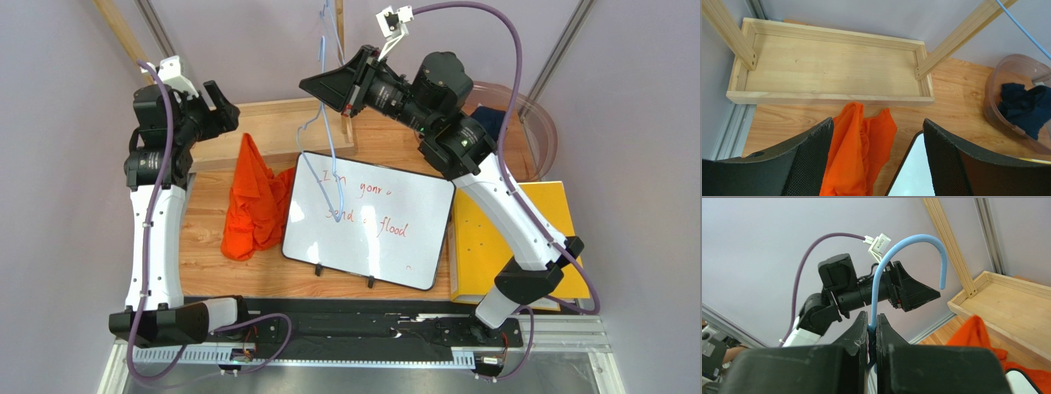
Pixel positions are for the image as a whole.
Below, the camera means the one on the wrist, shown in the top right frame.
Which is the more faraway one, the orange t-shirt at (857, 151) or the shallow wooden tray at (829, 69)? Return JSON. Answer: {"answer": "shallow wooden tray"}
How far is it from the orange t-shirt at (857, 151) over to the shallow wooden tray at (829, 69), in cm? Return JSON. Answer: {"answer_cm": 27.5}
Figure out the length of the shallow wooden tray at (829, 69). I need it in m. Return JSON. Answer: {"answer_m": 0.569}
